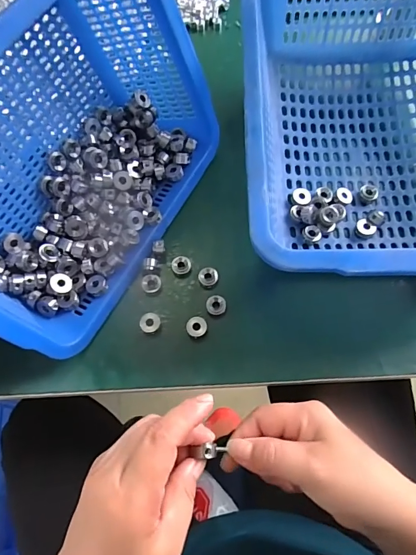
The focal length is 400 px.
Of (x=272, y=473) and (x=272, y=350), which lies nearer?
(x=272, y=473)

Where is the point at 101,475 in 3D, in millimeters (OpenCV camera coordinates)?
(-63, 118, 236)

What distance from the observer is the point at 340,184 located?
45.4 centimetres

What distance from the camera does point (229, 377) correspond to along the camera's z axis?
1.279 ft

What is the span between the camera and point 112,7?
14.16 inches

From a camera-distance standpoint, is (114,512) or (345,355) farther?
(345,355)

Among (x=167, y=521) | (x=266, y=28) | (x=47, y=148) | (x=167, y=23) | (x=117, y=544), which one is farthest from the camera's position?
(x=266, y=28)

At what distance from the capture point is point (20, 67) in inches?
13.84

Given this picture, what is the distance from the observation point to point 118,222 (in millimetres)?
408

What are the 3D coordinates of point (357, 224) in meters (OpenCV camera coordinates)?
(0.159, -0.056, 0.423)

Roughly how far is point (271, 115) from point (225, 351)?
11.06 inches

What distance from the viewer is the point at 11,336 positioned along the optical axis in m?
0.318

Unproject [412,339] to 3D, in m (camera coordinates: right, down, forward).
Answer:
(0.201, 0.061, 0.389)

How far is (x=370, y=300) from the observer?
0.400m

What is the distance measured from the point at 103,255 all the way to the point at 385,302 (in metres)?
0.287

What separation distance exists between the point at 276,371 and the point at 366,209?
204 mm

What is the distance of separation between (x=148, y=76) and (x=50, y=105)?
0.345 ft

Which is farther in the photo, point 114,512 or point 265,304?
point 265,304

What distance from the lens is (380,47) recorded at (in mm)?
491

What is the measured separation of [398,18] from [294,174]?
225 millimetres

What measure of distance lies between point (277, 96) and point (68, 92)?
0.240 m

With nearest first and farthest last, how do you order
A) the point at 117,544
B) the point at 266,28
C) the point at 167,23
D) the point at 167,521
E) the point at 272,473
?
the point at 117,544, the point at 167,521, the point at 272,473, the point at 167,23, the point at 266,28

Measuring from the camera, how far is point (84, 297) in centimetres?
39.6
